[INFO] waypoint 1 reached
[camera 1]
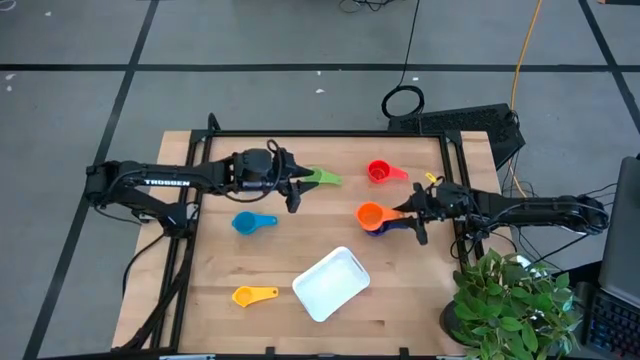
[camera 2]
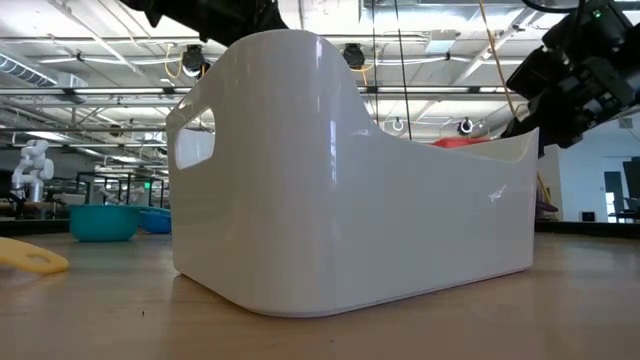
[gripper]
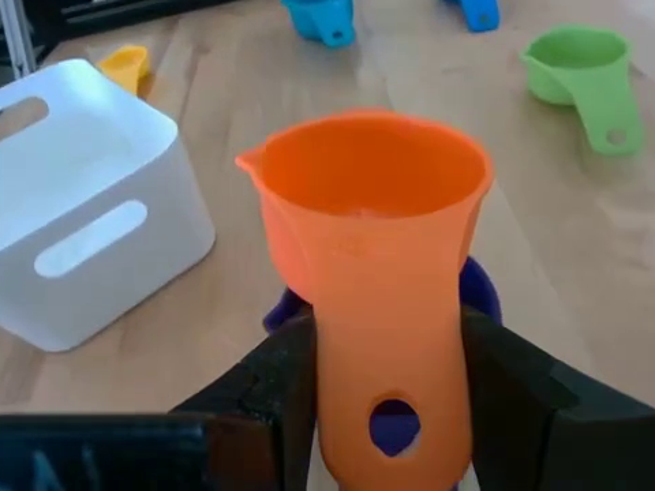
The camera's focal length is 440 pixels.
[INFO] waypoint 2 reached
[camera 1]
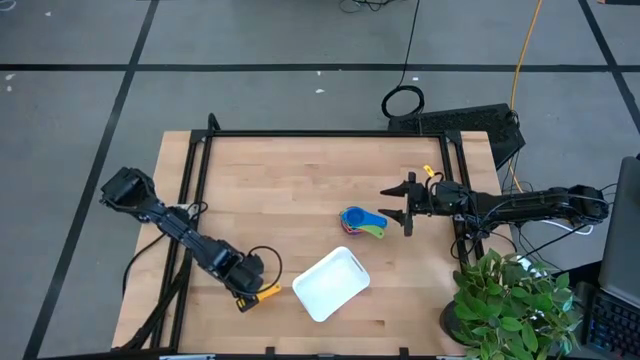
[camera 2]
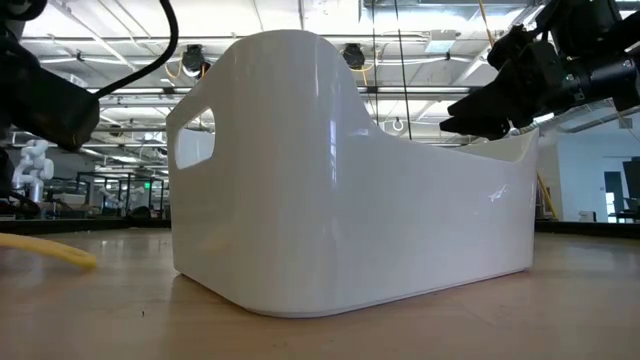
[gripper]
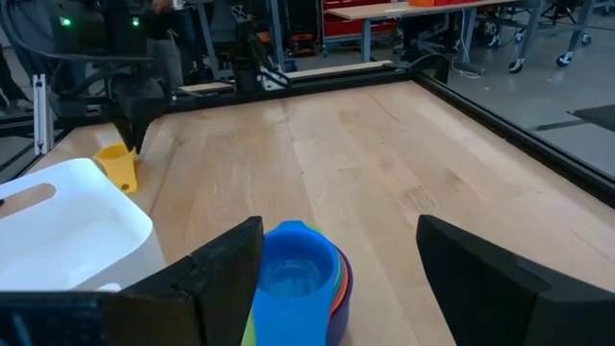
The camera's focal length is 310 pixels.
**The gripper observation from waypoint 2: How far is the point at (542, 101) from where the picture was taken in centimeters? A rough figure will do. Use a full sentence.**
The z-distance from the camera to the point at (542, 101) is 254 cm.

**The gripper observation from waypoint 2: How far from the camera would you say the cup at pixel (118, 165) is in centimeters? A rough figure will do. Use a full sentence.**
The cup at pixel (118, 165) has a depth from the camera of 45 cm.

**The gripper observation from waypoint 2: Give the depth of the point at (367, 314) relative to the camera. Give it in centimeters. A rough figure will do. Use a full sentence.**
The range from the camera to the point at (367, 314) is 24 cm.

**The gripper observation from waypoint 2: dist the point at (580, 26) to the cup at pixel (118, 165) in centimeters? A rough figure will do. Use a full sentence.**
The distance of the point at (580, 26) from the cup at pixel (118, 165) is about 452 cm.

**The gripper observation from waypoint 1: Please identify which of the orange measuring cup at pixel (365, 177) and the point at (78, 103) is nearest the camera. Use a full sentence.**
Between the orange measuring cup at pixel (365, 177) and the point at (78, 103), the lens is nearest to the orange measuring cup at pixel (365, 177).

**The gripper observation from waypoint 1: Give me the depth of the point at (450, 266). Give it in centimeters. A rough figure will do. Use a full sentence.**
The point at (450, 266) appears at a camera distance of 10 cm.

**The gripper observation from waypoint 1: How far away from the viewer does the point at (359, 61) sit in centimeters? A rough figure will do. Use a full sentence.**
Looking through the camera, the point at (359, 61) is about 43 cm away.

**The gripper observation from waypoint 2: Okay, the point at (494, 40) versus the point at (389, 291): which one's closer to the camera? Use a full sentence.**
The nearer to the camera, of the point at (494, 40) and the point at (389, 291), is the point at (389, 291).

